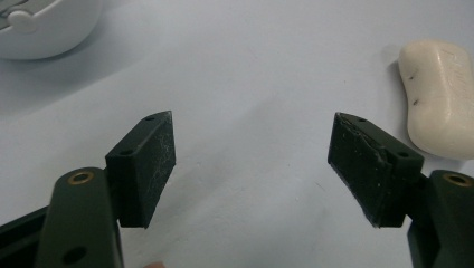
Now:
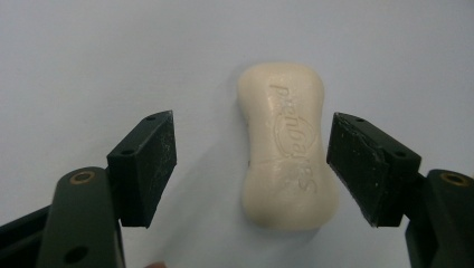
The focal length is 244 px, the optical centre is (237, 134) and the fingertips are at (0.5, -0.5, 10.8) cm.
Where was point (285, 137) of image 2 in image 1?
[456, 83]
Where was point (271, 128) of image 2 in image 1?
[443, 76]
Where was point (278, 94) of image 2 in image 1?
[447, 56]
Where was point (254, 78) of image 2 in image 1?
[424, 45]
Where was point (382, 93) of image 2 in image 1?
out of view
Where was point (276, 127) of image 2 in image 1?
[448, 76]
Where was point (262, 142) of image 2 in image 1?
[435, 85]
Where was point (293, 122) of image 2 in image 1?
[460, 75]
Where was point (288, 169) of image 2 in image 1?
[461, 104]
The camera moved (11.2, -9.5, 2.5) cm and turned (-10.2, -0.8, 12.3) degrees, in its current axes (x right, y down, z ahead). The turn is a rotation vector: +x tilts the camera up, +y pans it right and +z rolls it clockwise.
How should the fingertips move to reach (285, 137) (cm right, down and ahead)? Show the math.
Same point in image 1: (456, 83)
Lens distortion: small
With the camera's turn undone = (456, 83) rotated by (10.2, 0.8, -12.3) degrees = (457, -17)
Disparity in x = 457 - 285 = 172 px
Pixels from centre = 457 - 237 = 220 px
Depth = (focal length * move right - pixels from centre * move ahead) / disparity = (244 * 11.2 - 220 * 2.5) / 172 = (2732.8 - 550) / 172 = 2182.8 / 172 = 12.7 cm
Right of the camera = (x - centre x) * depth / focal length = (285 - 237) * 12.7 / 244 = 2.5 cm
Down from the camera = (y - centre y) * depth / focal length = (137 - 134) * 12.7 / 244 = 0.2 cm
From the fingertips = (right, down, depth) - fingertips = (2.5, 0.2, 12.7) - (0.5, -0.5, 10.8) = (2.0, 0.7, 1.9) cm
Would the fingertips close on that exact spot? no
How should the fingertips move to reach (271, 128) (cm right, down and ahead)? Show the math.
Same point in image 1: (443, 76)
Lens distortion: small
With the camera's turn undone = (443, 76) rotated by (10.2, 0.8, -12.3) degrees = (442, -22)
Disparity in x = 442 - 271 = 171 px
Pixels from centre = 442 - 237 = 205 px
Depth = (focal length * move right - pixels from centre * move ahead) / disparity = (244 * 11.2 - 205 * 2.5) / 171 = (2732.8 - 512.5) / 171 = 2220.3 / 171 = 13.0 cm
Right of the camera = (x - centre x) * depth / focal length = (271 - 237) * 13.0 / 244 = 1.8 cm
Down from the camera = (y - centre y) * depth / focal length = (128 - 134) * 13.0 / 244 = -0.3 cm
From the fingertips = (right, down, depth) - fingertips = (1.8, -0.3, 13.0) - (0.5, -0.5, 10.8) = (1.3, 0.2, 2.2) cm
Would the fingertips close on that exact spot? no
